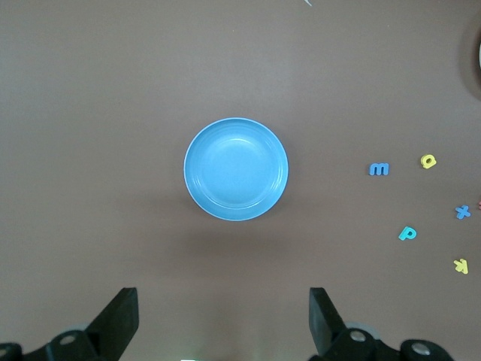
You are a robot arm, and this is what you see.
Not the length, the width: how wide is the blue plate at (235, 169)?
19.6 centimeters.
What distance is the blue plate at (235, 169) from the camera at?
56.6 centimeters.
